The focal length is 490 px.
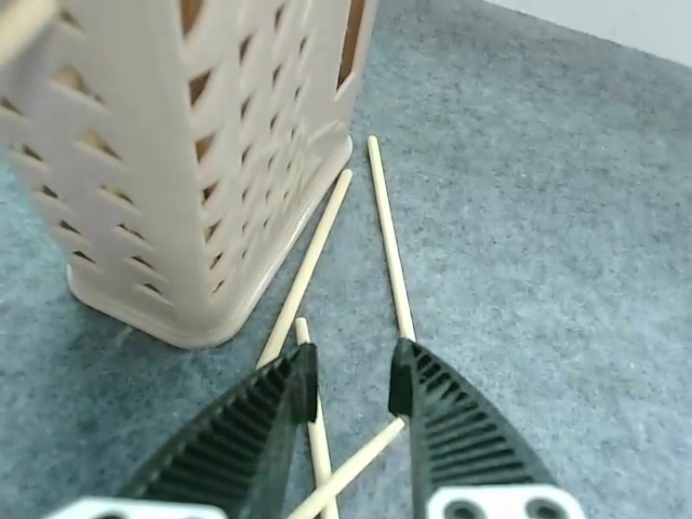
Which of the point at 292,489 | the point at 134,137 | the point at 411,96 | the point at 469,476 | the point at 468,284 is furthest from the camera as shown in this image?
the point at 411,96

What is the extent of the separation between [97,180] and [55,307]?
3.65 inches

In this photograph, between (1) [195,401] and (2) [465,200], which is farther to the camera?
(2) [465,200]

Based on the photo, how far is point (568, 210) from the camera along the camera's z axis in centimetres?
27.8

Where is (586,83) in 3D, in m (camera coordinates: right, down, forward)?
(0.168, -0.132, 0.366)

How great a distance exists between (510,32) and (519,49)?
0.86 inches

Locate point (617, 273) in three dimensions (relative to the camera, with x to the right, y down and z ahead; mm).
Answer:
(133, 7, 254)

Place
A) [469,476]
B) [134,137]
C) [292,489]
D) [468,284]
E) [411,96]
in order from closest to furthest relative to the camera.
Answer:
[469,476]
[134,137]
[292,489]
[468,284]
[411,96]

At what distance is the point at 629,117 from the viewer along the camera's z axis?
347mm

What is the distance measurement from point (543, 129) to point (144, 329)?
26.9cm

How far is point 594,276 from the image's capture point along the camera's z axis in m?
0.25

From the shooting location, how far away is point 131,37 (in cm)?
9.2

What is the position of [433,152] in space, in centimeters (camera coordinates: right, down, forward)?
(4.2, -6.4, 28.9)

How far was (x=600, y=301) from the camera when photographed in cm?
24.0

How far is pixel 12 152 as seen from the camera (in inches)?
5.10

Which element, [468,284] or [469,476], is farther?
[468,284]

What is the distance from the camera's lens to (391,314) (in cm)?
21.6

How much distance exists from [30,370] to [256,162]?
115 mm

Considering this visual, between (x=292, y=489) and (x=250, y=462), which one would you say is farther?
(x=292, y=489)

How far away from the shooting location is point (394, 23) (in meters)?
0.38

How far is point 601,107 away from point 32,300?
36.2cm

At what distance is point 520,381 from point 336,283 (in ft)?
0.29

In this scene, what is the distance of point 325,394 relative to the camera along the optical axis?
0.19 m
